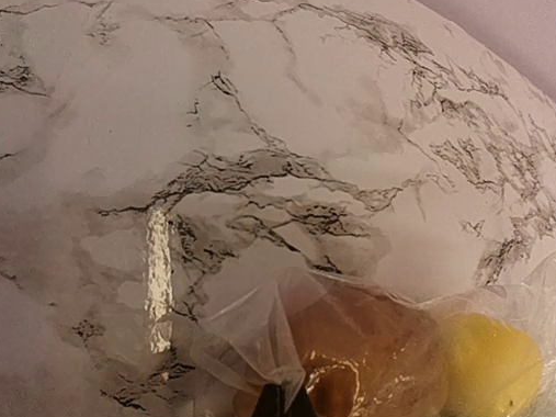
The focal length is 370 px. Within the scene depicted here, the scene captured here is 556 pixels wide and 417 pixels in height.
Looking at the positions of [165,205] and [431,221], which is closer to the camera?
[165,205]

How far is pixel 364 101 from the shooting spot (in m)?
0.21

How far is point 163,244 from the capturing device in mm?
134

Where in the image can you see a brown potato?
(362, 361)

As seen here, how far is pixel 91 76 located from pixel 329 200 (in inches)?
4.80

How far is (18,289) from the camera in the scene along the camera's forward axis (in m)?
0.10

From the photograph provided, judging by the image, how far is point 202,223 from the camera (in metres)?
0.14

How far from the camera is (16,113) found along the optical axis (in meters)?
0.11

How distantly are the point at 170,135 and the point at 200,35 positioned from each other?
2.25 inches

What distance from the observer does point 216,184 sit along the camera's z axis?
15.0 centimetres

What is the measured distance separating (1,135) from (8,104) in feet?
0.04

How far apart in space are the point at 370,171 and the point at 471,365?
11.2cm

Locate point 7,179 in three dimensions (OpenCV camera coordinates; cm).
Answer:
(-9.7, -1.0, 10.8)

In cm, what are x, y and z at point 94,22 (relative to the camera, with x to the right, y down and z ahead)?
(-8.2, -8.3, 13.8)

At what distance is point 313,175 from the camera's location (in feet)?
0.58

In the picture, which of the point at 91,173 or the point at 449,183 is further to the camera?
the point at 449,183

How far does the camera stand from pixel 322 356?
12.4cm

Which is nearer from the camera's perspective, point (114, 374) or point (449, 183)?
point (114, 374)
